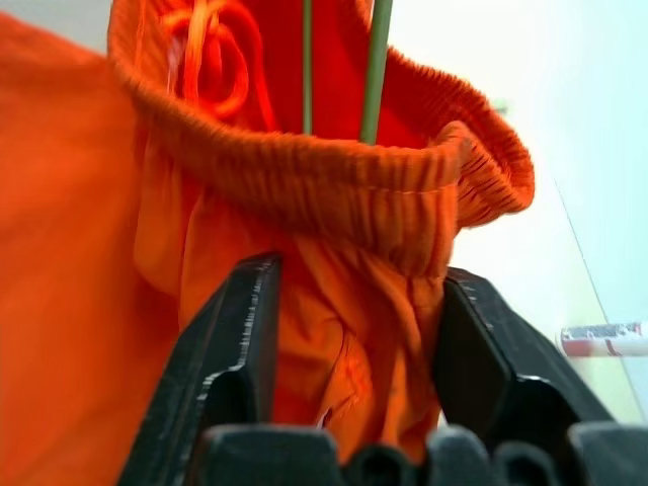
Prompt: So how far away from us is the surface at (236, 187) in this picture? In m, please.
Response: 0.093

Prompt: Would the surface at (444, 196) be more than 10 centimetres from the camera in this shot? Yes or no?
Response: no

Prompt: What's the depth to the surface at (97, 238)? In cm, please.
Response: 19.8

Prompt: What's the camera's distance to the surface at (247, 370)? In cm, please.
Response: 6.1

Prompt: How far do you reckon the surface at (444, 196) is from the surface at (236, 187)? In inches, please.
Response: 1.8

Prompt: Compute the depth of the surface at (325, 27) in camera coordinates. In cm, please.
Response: 14.0

